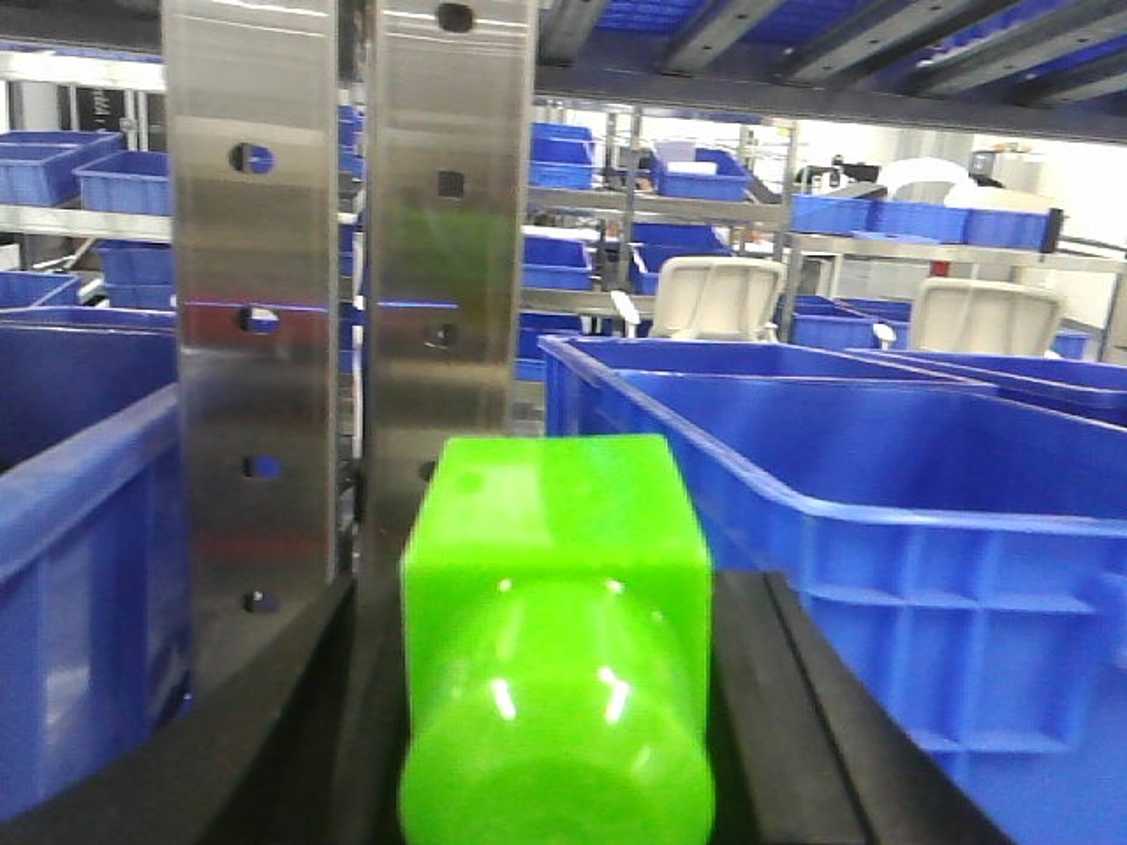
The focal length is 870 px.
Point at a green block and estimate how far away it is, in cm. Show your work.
Position in the image: (555, 530)
Edges: (405, 639), (710, 639)
Apparent size = 710 - 405 = 305 px
Real size: about 3.2 cm
Distance from the camera = focal length * real size / apparent size = 870 * 3.2 / 305 = 9.1 cm
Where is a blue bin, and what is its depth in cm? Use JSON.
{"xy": [846, 530], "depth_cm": 27.3}
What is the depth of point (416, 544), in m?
0.089
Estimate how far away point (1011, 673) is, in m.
0.291
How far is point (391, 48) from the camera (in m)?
0.243
